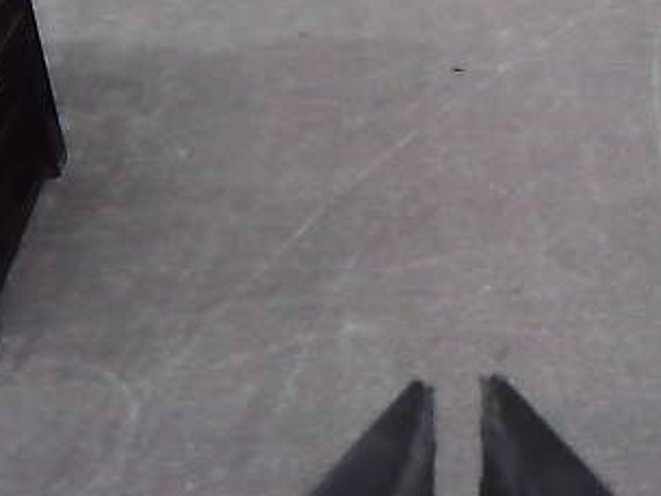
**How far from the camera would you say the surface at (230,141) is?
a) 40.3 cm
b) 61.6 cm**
a

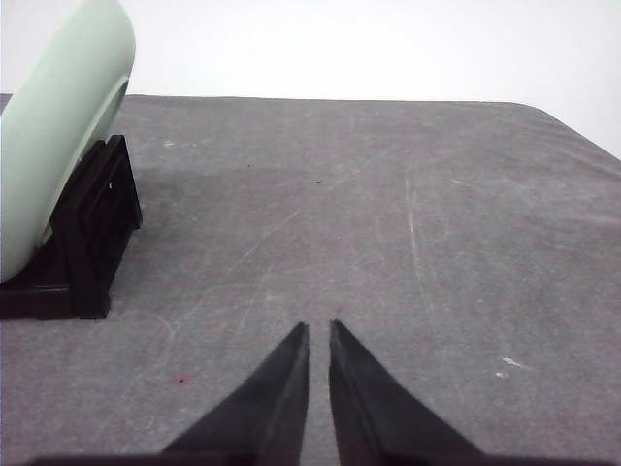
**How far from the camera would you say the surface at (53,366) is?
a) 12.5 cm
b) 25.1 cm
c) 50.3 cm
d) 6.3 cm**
b

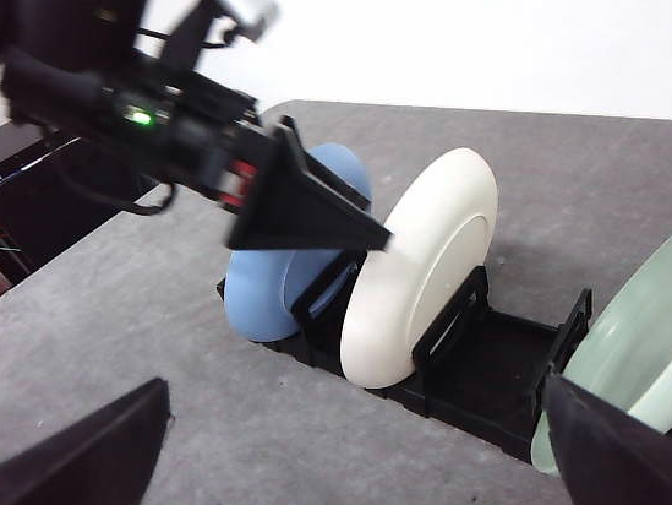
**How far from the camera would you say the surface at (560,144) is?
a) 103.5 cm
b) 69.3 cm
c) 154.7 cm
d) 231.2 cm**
b

